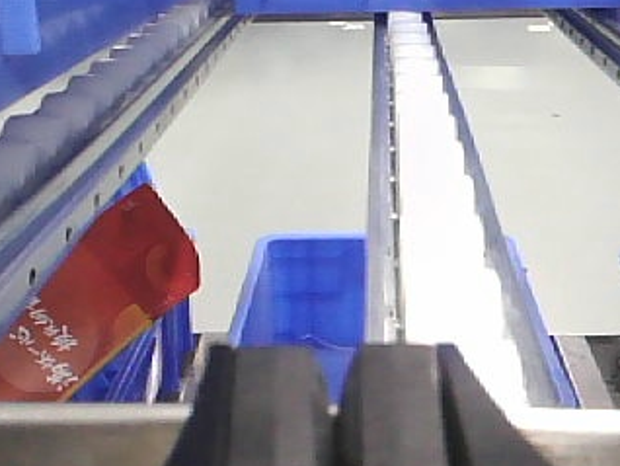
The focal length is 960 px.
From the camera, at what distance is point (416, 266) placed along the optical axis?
11.60 inches

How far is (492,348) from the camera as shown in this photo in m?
0.261

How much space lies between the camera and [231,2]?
2.127 feet

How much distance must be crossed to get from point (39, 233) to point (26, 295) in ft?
0.099

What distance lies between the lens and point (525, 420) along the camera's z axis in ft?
0.584

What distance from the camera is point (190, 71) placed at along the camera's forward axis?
1.813 feet

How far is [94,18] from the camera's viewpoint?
1.398 feet

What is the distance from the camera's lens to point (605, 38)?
0.594 m

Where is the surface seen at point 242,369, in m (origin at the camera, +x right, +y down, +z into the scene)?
(-0.007, 0.014, 0.104)

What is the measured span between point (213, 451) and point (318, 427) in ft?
0.034

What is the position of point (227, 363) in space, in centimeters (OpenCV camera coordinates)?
(-0.9, 1.4, 10.6)

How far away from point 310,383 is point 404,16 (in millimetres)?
532

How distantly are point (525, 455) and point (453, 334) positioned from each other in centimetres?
17.4

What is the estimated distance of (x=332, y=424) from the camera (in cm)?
9.8

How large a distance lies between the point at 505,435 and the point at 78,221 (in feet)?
1.078

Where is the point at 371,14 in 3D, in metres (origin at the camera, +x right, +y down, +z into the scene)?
(0.041, -0.146, 0.635)

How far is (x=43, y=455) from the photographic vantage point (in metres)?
0.180
